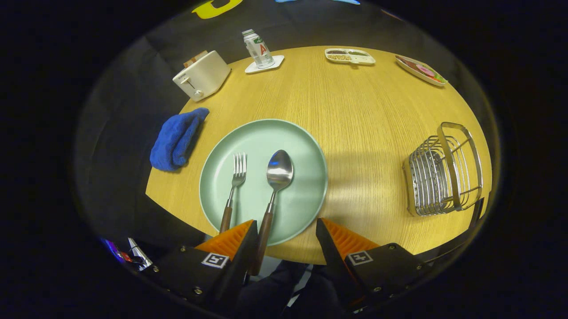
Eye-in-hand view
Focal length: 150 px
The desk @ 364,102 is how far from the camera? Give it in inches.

8.2 inches

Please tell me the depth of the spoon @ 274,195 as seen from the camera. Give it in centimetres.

18.1 centimetres

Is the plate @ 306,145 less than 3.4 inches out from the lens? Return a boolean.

false

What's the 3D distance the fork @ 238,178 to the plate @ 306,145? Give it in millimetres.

112 millimetres

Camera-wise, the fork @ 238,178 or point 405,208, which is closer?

point 405,208

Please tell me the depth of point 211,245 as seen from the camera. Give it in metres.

0.087 metres

